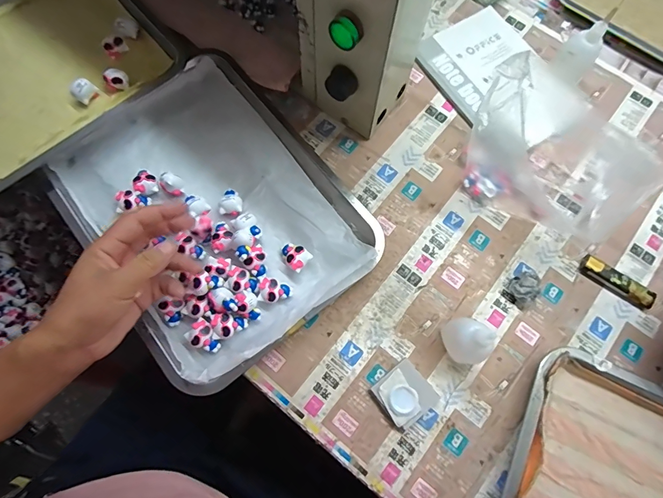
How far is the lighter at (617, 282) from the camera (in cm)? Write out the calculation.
Edges: (580, 261), (653, 304)
Actual size ≈ 9.2 cm
Size in pixels = √((653 - 580)² + (304 - 261)²) = 85 px
Focal length ≈ 380 px
Distance = focal length · actual size / size in pixels = 380 · 9.2 / 85 = 41.1 cm
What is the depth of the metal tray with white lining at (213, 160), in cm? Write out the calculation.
Edges: (126, 105), (294, 326)
Actual size ≈ 30.9 cm
Size in pixels = √((294 - 126)² + (326 - 105)²) = 278 px
Distance = focal length · actual size / size in pixels = 380 · 30.9 / 278 = 42.2 cm
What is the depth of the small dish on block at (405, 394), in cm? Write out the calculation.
Edges: (387, 373), (421, 415)
Actual size ≈ 5.4 cm
Size in pixels = √((421 - 387)² + (415 - 373)²) = 54 px
Distance = focal length · actual size / size in pixels = 380 · 5.4 / 54 = 38.0 cm
